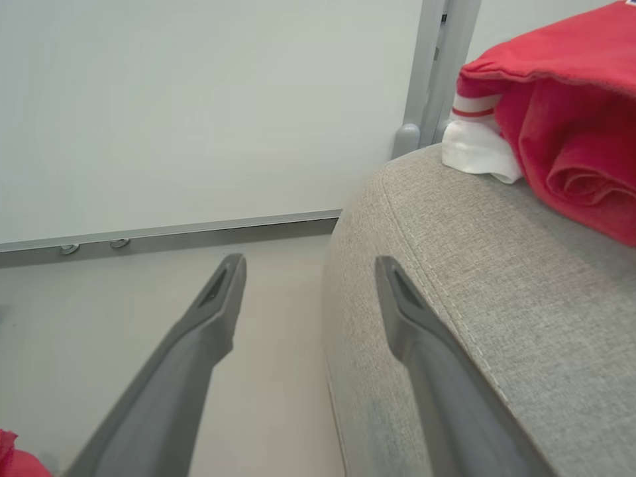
closer to camera (the pale wall panel @ 139,99 vs point 583,346): point 583,346
point 401,377 vs point 20,201 farther: point 20,201
distance from point 615,30 to the pale wall panel @ 139,99: 19.2 in
range to point 615,30: 6.4 in
point 40,335 camera distance: 19.8 in
depth to point 538,154: 7.0 in
point 574,87 z-depth: 6.2 in
